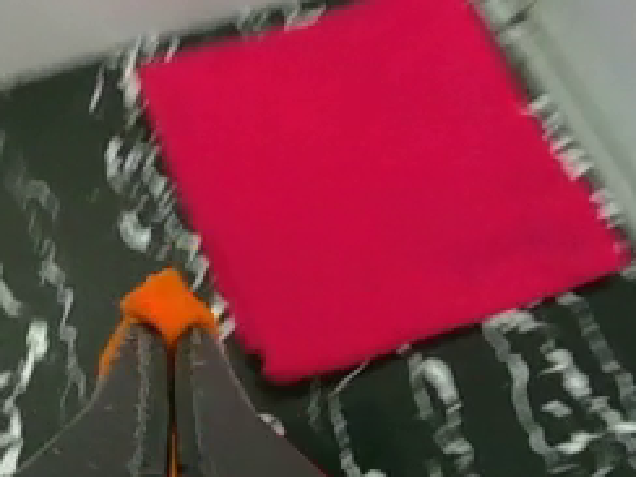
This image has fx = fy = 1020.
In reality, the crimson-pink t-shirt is 23 cm wide.
